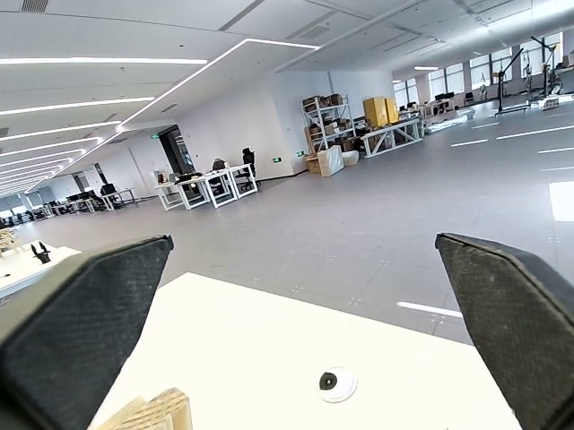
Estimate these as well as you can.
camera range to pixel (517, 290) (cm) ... 6.1
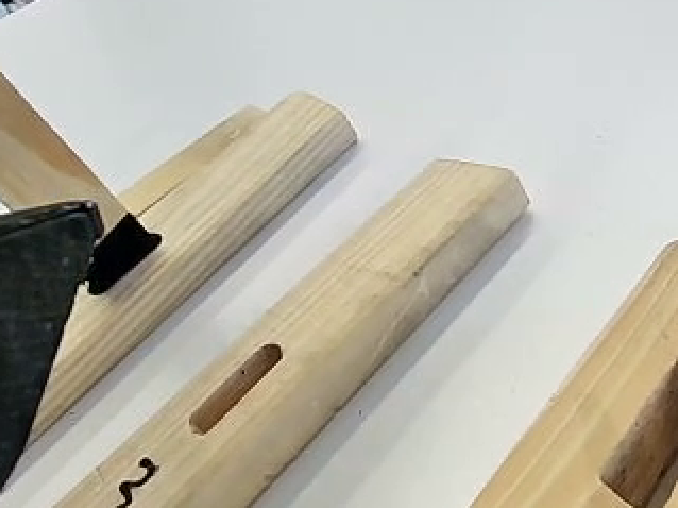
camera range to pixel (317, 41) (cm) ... 39.3
